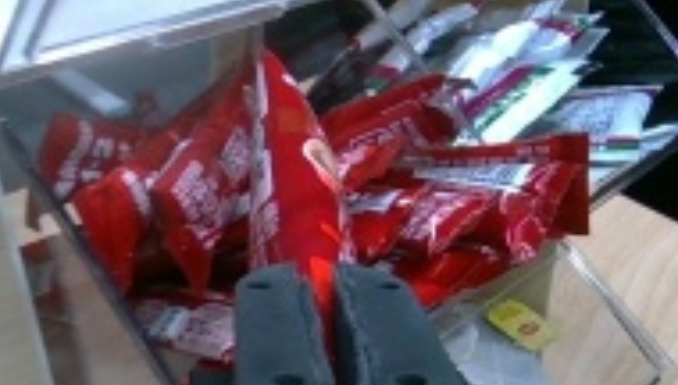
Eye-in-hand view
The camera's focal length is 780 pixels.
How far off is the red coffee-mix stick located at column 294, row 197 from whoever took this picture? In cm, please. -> 12.9 centimeters
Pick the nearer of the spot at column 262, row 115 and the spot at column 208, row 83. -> the spot at column 262, row 115
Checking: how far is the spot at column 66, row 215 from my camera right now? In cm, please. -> 15.5 centimeters
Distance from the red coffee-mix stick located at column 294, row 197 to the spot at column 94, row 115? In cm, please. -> 7.7 centimeters
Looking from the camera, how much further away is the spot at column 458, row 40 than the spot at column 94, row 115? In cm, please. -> 11.0 centimeters
